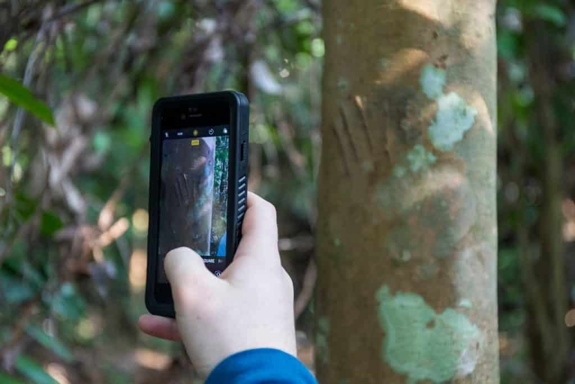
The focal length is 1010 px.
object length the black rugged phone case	15 cm
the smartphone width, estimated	6 cm
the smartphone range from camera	65 cm
